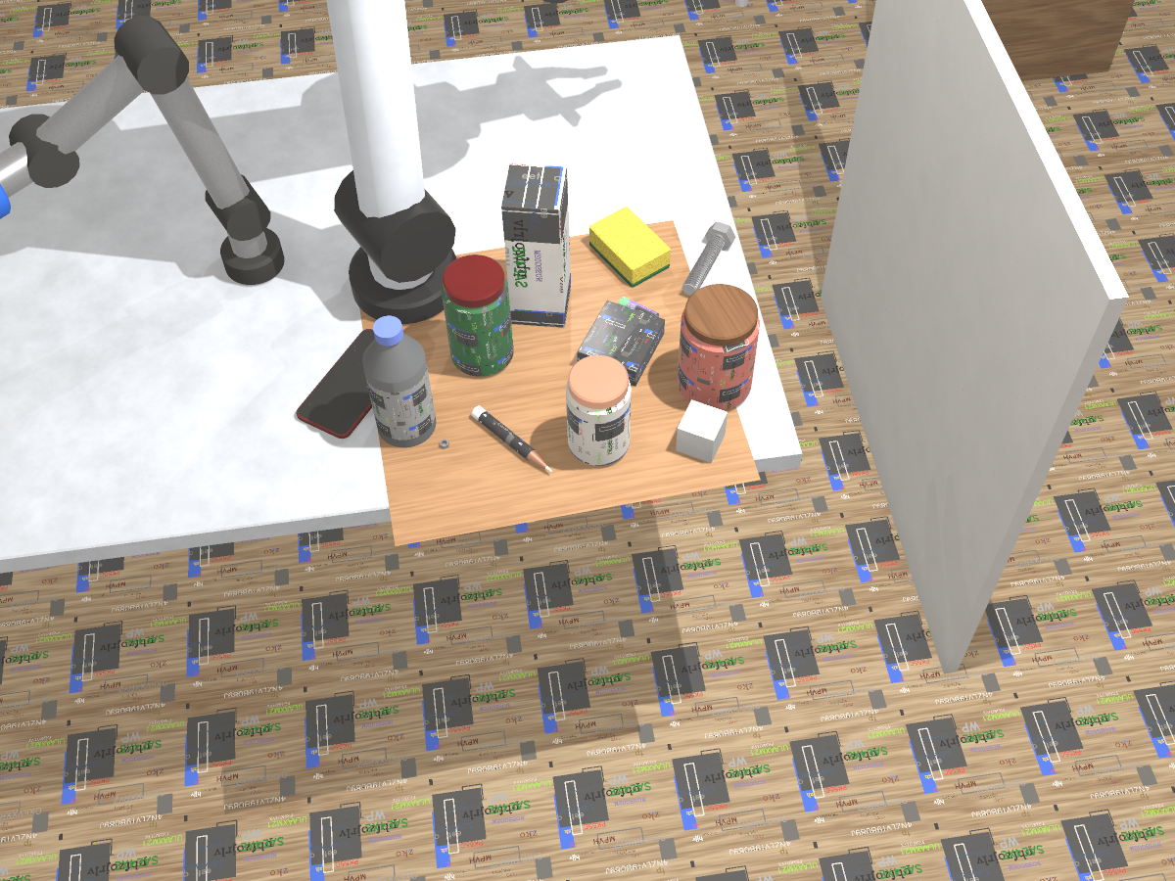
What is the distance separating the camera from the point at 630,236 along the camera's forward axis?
1.705 meters

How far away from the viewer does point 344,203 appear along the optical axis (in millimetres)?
1600

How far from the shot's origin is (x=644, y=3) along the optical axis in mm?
3010

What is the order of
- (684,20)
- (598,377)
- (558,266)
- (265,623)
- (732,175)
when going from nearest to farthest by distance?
(598,377) < (558,266) < (265,623) < (732,175) < (684,20)

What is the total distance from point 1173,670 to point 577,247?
3.666 feet

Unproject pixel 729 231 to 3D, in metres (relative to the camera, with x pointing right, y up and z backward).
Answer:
(0.175, 0.257, -1.718)

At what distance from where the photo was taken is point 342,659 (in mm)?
2113

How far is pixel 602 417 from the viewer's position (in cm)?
147.1

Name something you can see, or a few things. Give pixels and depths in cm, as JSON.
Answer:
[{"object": "box", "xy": [537, 244], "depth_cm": 155.3}, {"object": "bolt", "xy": [714, 246], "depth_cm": 170.7}]

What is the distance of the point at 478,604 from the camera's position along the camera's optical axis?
216.4 centimetres

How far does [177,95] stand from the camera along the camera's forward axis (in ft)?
4.813

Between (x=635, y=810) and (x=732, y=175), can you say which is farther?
(x=732, y=175)

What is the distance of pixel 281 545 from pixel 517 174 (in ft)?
3.045

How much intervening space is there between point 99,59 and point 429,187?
146.3cm

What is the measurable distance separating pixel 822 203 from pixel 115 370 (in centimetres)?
147.7

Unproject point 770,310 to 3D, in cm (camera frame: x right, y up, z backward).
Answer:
(32.7, 23.3, -250.3)

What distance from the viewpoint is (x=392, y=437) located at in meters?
1.555

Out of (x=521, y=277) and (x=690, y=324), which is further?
(x=521, y=277)
